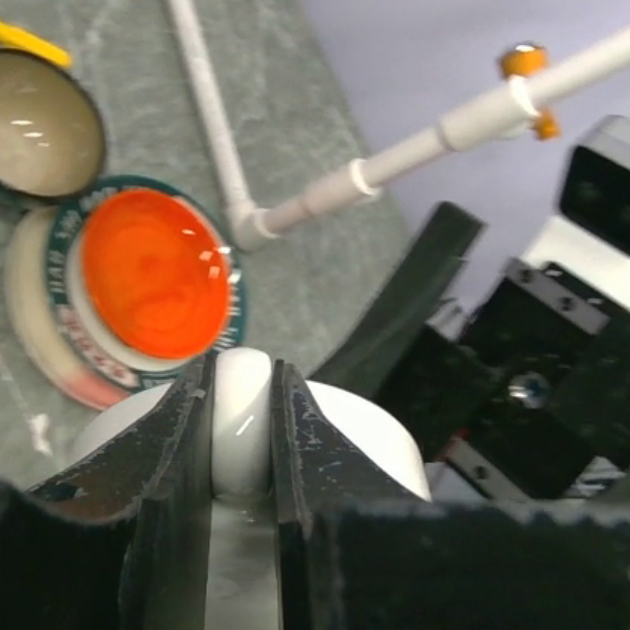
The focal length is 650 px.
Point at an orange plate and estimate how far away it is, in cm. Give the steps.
Pixel: (157, 267)
Edge pixels: (155, 192), (155, 356)
Size in the image = 356 - 192 = 164 px
Actual size ≈ 14.6 cm
Depth = focal length · actual size / size in the image = 650 · 14.6 / 164 = 57.9 cm
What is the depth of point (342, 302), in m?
0.776
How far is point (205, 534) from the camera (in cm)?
11.2
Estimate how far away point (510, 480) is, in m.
0.272
